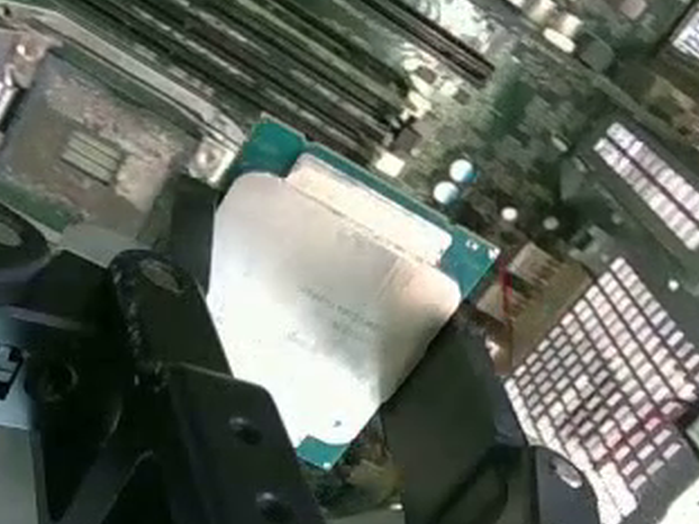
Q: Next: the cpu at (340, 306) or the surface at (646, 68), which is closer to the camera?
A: cpu at (340, 306)
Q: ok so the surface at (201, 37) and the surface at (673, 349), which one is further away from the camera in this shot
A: surface at (201, 37)
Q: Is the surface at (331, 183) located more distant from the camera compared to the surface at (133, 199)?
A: No
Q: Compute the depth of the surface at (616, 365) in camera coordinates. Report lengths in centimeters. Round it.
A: 28
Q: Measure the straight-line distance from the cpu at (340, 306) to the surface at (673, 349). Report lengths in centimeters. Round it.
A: 15
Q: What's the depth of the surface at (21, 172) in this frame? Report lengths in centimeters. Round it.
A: 31
